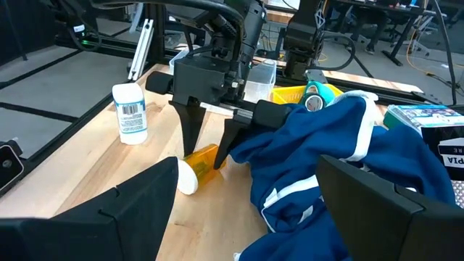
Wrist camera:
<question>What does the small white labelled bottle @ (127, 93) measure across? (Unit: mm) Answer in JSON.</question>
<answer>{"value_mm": 37}</answer>
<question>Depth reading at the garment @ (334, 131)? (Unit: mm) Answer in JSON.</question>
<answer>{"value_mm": 207}</answer>
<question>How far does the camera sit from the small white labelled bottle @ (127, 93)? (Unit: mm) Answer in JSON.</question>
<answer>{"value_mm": 320}</answer>
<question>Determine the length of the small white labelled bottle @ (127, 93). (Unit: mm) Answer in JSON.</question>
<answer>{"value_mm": 90}</answer>
